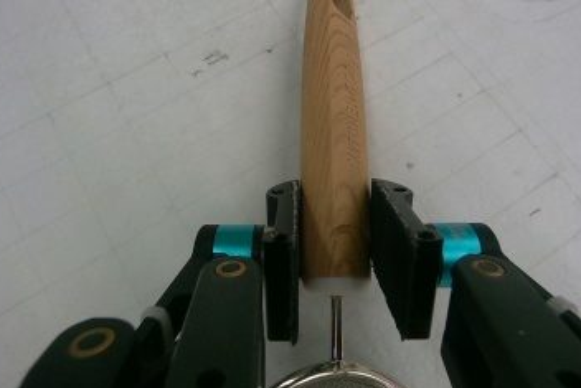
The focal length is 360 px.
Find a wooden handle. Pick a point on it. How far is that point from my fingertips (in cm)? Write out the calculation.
Where the fingertips would meet: pixel (326, 218), depth ~ 11.2 cm
Wooden handle: pixel (334, 137), depth ~ 9.5 cm
Ahead = object depth - fingertip depth = 9.5 - 11.2 = -1.7 cm
Right of the fingertips ~ 0.1 cm
Down from the fingertips ~ -2.2 cm
Distance = sqrt(ahead**2 + right**2 + down**2) = sqrt((-1.7)**2 + 0.1**2 + (-2.2)**2) = 2.8 cm
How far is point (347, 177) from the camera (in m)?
0.092
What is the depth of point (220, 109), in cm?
13.2
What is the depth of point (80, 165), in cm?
12.7
